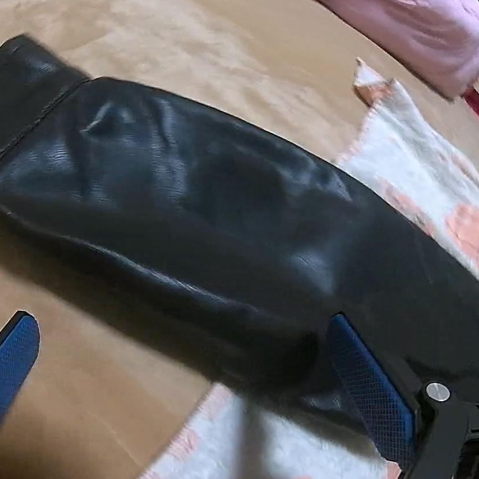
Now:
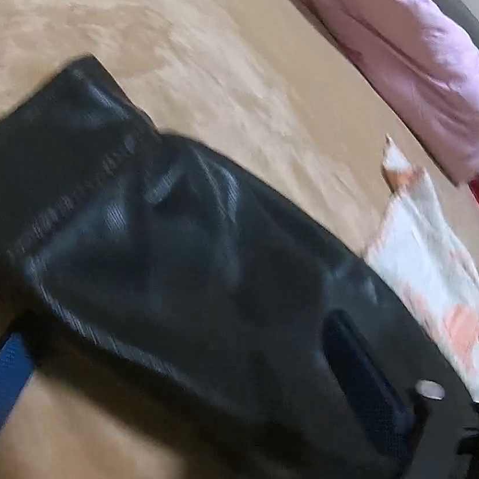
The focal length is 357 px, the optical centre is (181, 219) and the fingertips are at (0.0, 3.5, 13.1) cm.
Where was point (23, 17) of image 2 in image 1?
out of view
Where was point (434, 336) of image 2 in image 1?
[433, 233]
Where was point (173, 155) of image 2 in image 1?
[103, 93]
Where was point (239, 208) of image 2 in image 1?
[176, 127]
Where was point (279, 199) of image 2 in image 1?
[223, 117]
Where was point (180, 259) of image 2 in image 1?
[121, 171]
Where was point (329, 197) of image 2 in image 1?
[292, 115]
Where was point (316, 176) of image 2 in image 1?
[274, 99]
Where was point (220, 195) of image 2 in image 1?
[154, 119]
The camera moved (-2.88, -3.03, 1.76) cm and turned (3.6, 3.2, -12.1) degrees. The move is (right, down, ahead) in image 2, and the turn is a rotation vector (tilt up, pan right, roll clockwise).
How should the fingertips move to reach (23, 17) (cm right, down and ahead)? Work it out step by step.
Match in image 1: out of view, so can't triangulate
Depth by eye ≈ 17.1 cm
Right of the camera ≈ -9.4 cm
Down from the camera ≈ -11.9 cm
From the fingertips = (right, down, depth) - fingertips = (-9.4, -11.9, 17.1) - (0.0, 3.5, 13.1) = (-9.4, -15.4, 4.0) cm
Is that point where the fingertips would close? no
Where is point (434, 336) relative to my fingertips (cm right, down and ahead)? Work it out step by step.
Match in image 1: (433, 233)
Lens distortion: too large to triangulate
Depth by eye ≈ 24.2 cm
Right of the camera ≈ 22.2 cm
Down from the camera ≈ 10.3 cm
From the fingertips = (right, down, depth) - fingertips = (22.2, 10.3, 24.2) - (0.0, 3.5, 13.1) = (22.2, 6.8, 11.1) cm
Is that point where the fingertips would close? no
